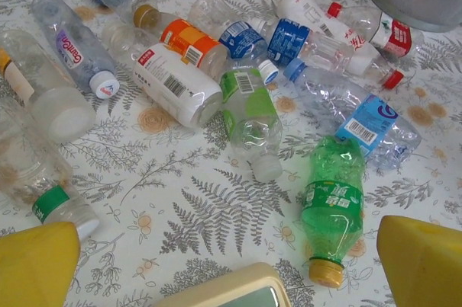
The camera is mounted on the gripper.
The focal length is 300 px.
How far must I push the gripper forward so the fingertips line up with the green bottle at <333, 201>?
162 millimetres.
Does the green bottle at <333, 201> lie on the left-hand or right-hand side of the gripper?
Right.
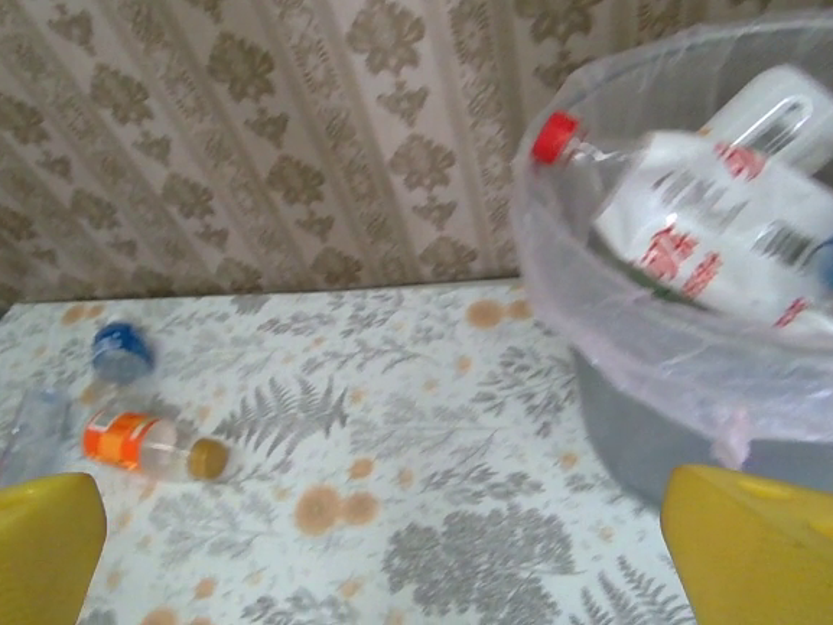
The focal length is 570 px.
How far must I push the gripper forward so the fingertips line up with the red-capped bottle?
246 millimetres.
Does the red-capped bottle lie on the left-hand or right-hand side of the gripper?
Right.
